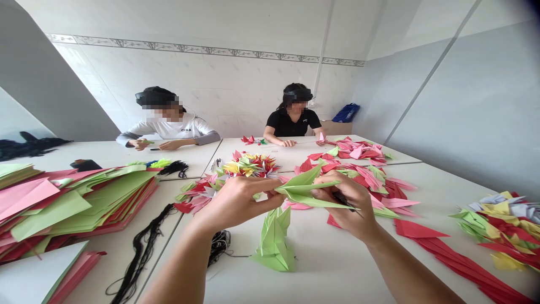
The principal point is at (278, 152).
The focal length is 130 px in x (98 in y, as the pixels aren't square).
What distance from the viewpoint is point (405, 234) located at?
0.373 meters

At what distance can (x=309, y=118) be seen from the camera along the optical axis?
4.144ft

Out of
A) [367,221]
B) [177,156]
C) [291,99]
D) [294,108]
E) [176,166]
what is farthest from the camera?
[294,108]

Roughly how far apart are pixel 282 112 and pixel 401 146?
4.883ft

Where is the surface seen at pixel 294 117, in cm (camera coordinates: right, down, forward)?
(14.5, -41.7, 119.6)

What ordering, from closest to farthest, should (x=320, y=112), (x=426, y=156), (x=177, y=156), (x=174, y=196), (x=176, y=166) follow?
(x=174, y=196), (x=176, y=166), (x=177, y=156), (x=426, y=156), (x=320, y=112)

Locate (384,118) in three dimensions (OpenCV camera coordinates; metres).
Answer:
(1.300, -0.556, 1.634)

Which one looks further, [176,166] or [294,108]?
[294,108]

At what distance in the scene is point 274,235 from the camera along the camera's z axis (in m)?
0.320

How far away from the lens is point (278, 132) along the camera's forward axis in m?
1.279

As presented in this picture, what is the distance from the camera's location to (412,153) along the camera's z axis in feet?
4.991

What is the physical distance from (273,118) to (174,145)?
784 millimetres

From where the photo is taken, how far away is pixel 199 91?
154.5 centimetres

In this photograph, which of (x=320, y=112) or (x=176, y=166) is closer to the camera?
(x=176, y=166)

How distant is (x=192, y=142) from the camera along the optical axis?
939 millimetres

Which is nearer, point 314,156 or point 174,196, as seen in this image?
point 174,196

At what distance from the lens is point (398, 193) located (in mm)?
497

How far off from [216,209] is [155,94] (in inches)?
45.85

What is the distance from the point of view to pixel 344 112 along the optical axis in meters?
2.101

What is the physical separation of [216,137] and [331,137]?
0.944 m

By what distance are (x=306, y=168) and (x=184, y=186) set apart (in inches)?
20.76

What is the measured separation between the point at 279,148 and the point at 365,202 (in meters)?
0.757

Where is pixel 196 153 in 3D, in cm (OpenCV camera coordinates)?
(-51.1, 1.2, 83.2)
